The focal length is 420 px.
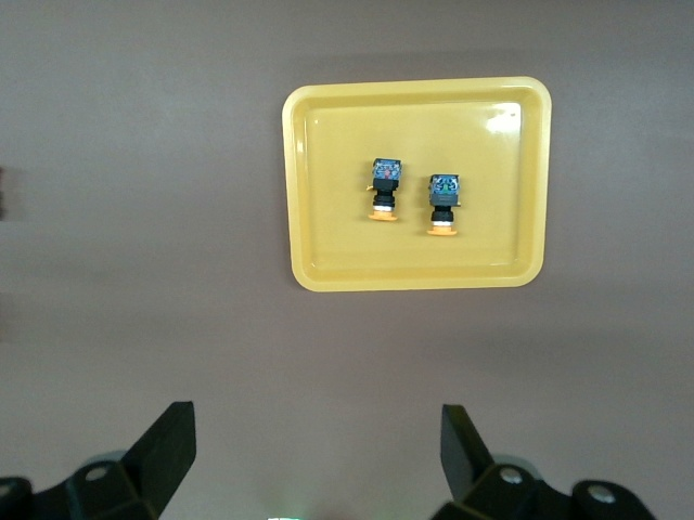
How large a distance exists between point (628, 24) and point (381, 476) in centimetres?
70.7

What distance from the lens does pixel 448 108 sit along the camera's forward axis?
542 millimetres

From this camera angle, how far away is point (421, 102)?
537 mm

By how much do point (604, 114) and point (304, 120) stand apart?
15.24 inches

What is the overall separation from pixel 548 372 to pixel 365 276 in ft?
0.988

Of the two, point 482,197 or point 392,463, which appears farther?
point 392,463

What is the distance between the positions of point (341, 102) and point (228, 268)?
0.274m

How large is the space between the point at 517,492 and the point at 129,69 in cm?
63.5

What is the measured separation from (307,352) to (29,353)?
42.6 centimetres

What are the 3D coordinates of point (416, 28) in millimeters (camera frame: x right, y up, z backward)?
(84, 293, -524)

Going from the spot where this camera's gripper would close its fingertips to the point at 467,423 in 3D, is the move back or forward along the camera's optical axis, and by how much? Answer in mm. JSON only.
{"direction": "back", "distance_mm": 33}

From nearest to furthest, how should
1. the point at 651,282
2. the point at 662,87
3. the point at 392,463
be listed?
the point at 662,87 → the point at 651,282 → the point at 392,463

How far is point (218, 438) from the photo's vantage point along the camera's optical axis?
2.132ft

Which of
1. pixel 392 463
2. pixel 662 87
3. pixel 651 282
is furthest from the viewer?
pixel 392 463

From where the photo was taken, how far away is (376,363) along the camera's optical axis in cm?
61.4

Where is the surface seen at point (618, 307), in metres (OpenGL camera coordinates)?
(0.376, -0.064, -0.582)

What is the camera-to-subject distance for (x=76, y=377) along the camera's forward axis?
25.16 inches

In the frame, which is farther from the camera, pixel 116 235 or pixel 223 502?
pixel 223 502

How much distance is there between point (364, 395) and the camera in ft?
2.049

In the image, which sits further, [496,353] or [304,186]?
[496,353]

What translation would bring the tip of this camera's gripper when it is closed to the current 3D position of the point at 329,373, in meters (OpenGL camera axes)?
(-0.020, -0.105, -0.456)

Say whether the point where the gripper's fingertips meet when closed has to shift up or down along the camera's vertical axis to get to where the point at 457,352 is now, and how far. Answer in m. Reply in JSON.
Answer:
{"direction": "down", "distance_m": 0.072}

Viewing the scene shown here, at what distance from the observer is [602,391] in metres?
0.607

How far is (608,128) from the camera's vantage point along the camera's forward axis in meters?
0.537

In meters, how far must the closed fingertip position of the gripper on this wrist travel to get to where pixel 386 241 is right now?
0.430

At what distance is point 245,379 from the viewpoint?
2.061ft

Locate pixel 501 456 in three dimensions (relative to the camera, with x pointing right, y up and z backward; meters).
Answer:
(0.231, -0.297, -0.633)
